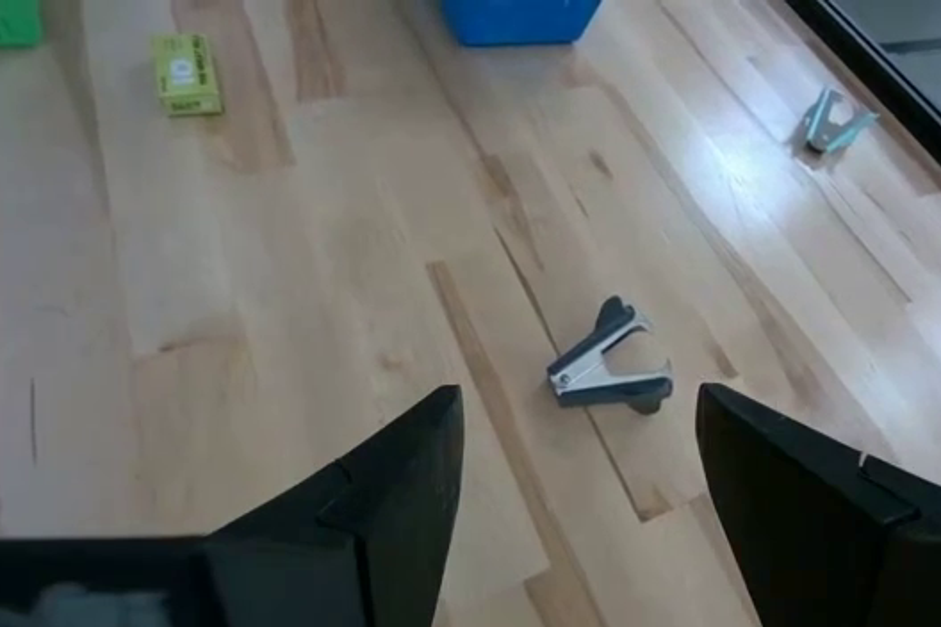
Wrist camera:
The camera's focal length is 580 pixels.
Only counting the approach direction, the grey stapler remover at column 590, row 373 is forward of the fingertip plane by 14.6 cm.
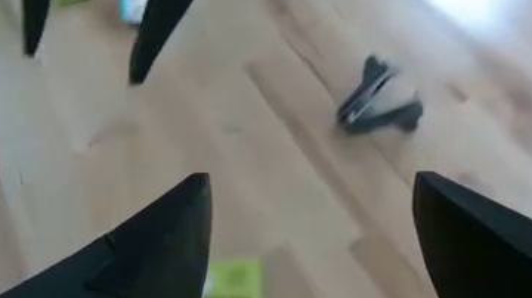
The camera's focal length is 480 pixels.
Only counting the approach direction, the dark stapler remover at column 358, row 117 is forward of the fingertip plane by 21.0 cm.
